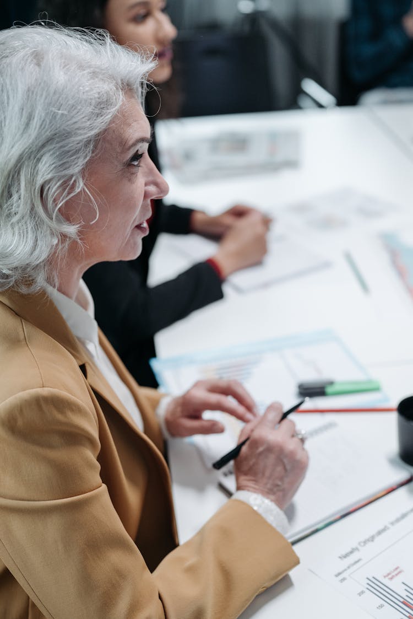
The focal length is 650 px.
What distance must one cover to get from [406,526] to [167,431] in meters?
0.45

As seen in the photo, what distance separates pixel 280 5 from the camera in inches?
173

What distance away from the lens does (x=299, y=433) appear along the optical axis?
1.07 meters

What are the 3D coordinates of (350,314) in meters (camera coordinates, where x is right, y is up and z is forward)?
(0.33, -0.01, 1.51)

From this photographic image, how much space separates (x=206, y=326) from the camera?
153 centimetres

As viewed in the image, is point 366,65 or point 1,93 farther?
point 366,65

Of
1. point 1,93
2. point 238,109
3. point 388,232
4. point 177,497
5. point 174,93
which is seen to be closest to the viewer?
point 1,93

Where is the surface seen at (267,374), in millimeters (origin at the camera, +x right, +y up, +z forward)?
(123, -131, 1309)

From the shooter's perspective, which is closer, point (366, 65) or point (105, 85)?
point (105, 85)

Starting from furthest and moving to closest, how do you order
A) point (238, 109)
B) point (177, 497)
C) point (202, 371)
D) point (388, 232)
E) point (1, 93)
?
point (238, 109)
point (388, 232)
point (202, 371)
point (177, 497)
point (1, 93)

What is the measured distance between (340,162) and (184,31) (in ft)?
7.08

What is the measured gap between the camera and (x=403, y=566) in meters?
0.89

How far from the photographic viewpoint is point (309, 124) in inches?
108

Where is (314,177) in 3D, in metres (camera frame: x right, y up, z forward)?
(0.37, 0.45, 2.24)

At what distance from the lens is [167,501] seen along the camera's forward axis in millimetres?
1056

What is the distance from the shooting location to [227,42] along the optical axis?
10.2 ft

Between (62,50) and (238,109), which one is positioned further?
(238,109)

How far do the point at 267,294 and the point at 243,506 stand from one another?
0.76 m

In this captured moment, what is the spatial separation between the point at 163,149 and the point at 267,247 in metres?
0.99

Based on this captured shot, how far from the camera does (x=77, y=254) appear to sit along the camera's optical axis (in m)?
0.92

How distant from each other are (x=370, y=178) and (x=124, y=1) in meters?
0.99

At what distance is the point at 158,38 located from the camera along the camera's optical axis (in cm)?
189

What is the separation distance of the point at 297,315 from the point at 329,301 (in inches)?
3.8
